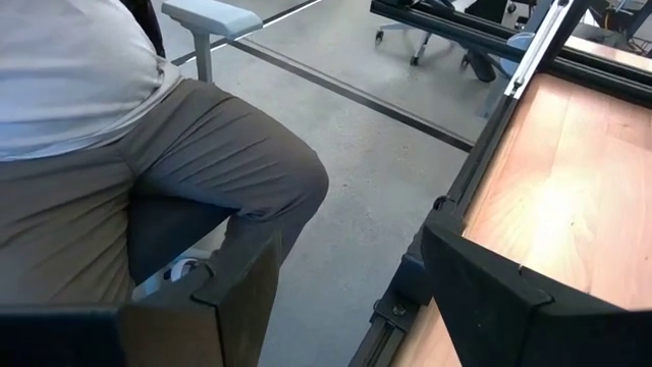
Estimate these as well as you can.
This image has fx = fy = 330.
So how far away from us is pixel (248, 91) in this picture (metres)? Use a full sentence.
In camera coordinates, pixel (248, 91) has a depth of 1.832 m.
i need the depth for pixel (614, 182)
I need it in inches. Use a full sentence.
The camera sees pixel (614, 182) at a depth of 13.1 in.
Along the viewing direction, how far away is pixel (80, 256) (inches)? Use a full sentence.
Pixel (80, 256) is at a depth of 17.5 in.
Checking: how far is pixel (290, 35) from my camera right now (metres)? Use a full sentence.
Looking through the camera, pixel (290, 35) is about 2.344 m away.
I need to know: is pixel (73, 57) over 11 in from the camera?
Yep
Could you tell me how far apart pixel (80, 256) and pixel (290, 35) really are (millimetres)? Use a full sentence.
Going straight from pixel (80, 256) to pixel (290, 35) covers 2219 mm.
